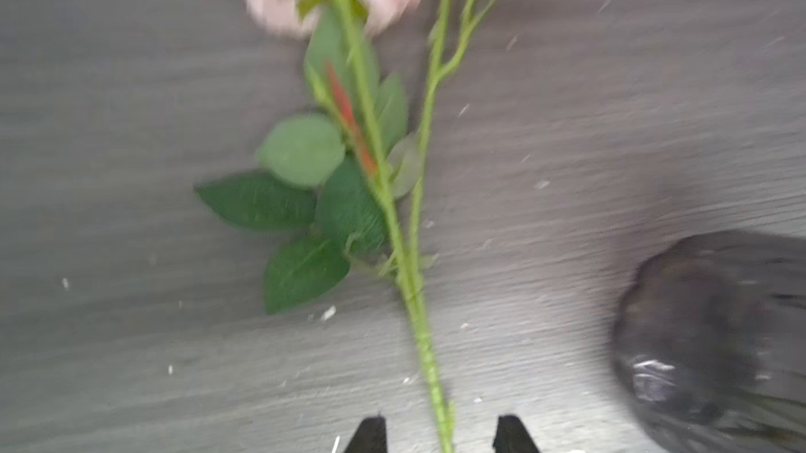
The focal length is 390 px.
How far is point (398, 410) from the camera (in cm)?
18.3
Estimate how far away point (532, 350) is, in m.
0.19
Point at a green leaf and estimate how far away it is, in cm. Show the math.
Position in the image: (248, 198)
Edge pixels: (202, 200), (315, 200)
Size in the image = 315 - 202 = 113 px
Actual size ~ 5.2 cm
Depth = focal length * actual size / size in the image = 390 * 5.2 / 113 = 17.9 cm
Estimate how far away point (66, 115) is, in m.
0.18
